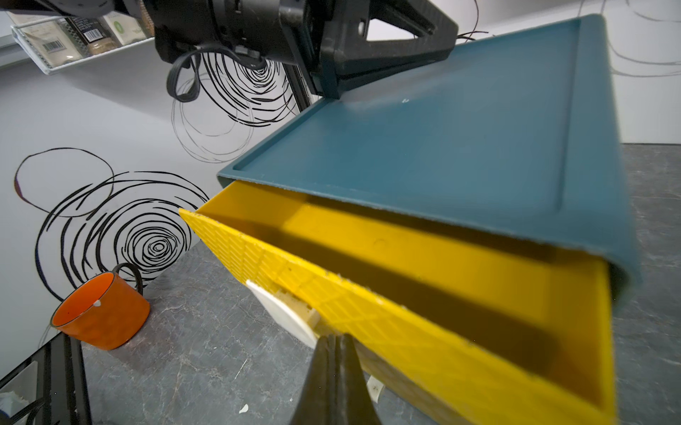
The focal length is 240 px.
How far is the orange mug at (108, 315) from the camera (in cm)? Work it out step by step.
Physical size ≈ 11.5 cm
Endpoints: (84, 282), (126, 340)
Size in pixels = √((126 − 84)² + (340 − 282)²) = 72 px
Depth = focal length × physical size ÷ size in pixels = 240 × 11.5 ÷ 72 = 38.3 cm
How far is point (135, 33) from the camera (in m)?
0.383
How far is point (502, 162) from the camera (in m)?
0.083
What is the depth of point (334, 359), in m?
0.081
